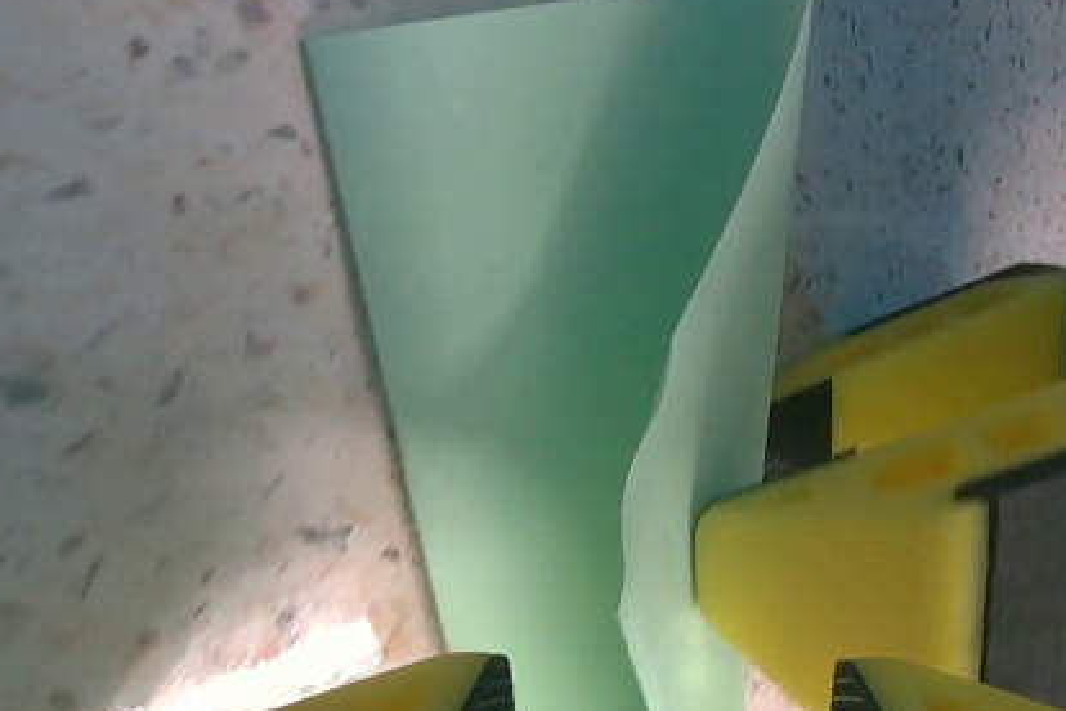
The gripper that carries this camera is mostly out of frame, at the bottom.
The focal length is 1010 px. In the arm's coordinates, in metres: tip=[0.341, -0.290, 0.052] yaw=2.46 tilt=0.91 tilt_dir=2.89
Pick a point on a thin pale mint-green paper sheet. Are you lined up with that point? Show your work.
Thin pale mint-green paper sheet: pixel (547, 168)
Spot straight below the gripper: (422, 592)
Offset right in the image: about 0.020 m
Offset up in the image: about 0.050 m
Image right, in the arm's axes = (cos(yaw), sin(yaw)) = (cos(2.46), sin(2.46)) = (-0.777, 0.630)
Image up, in the arm's axes = (-sin(yaw), cos(yaw)) = (-0.630, -0.777)
Move = offset right * image right + offset up * image up = 0.020 * (-0.777, 0.630) + 0.050 * (-0.630, -0.777) = (-0.047, -0.026) m
Goal = tip + move = (0.341, -0.290) + (-0.047, -0.026) = (0.294, -0.316) m
Distance to move = sqrt((-0.047)^2 + (-0.026)^2) = 0.054 m
Lined up (within 0.02 m)? 0.054 >= 0.02, so no
